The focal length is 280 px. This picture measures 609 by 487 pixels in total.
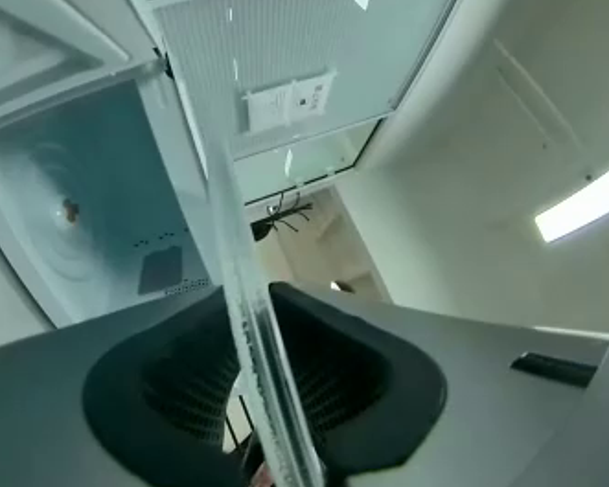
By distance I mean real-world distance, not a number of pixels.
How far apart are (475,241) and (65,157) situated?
3311 mm

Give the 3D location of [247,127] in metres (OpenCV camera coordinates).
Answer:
(-0.279, -0.574, 1.291)

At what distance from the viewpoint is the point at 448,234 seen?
9.233ft

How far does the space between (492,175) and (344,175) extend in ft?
4.72

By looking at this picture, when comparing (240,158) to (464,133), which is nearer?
(240,158)

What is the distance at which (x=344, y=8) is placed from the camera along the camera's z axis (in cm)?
80.8

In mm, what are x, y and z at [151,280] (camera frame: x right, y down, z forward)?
(-227, 67, 398)

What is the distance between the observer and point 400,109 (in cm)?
179.7

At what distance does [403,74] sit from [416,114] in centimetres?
66.4

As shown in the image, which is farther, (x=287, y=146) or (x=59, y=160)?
(x=287, y=146)

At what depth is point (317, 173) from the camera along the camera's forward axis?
2.45 m

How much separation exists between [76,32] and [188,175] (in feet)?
0.55

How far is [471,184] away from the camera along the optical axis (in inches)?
107.87

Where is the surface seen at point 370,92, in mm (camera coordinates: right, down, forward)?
(421, -853, 1475)

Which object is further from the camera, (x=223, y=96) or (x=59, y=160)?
(x=223, y=96)

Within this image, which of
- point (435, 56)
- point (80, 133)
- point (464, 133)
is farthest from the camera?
point (464, 133)

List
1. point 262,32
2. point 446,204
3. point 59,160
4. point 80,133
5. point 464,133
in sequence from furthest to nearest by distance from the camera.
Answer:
point 446,204, point 464,133, point 262,32, point 80,133, point 59,160

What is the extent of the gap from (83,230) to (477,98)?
2933 millimetres

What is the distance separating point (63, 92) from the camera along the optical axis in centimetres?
14.2

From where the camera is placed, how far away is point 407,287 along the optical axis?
2627 mm

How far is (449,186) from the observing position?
9.600ft

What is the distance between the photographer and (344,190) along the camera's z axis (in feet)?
8.87

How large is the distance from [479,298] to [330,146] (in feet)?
6.97
